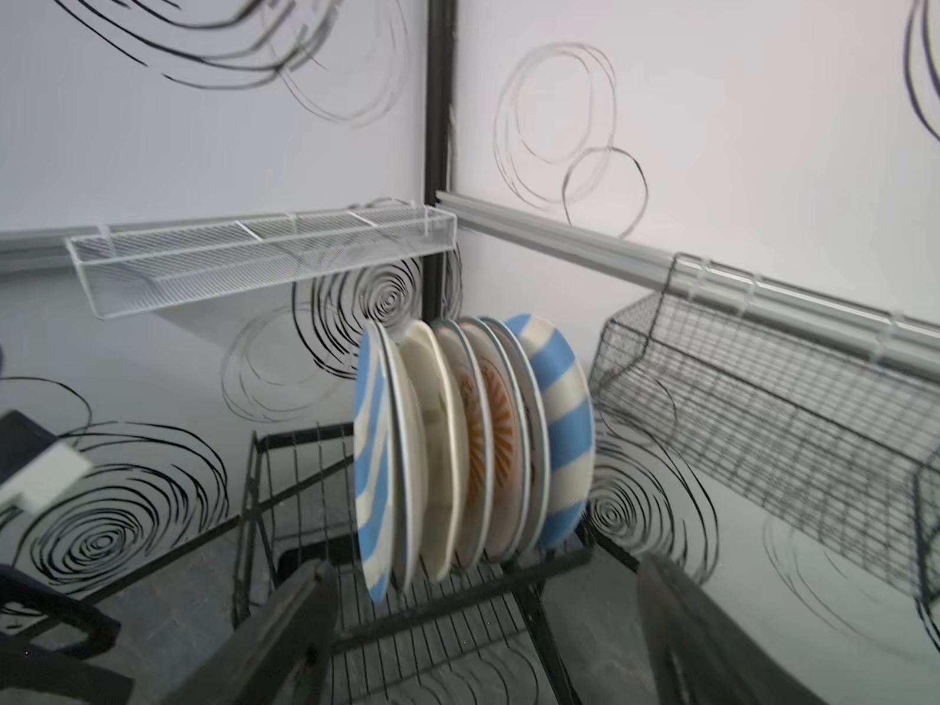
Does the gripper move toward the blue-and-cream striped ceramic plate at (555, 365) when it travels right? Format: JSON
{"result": true}

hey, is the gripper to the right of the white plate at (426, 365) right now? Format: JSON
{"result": true}

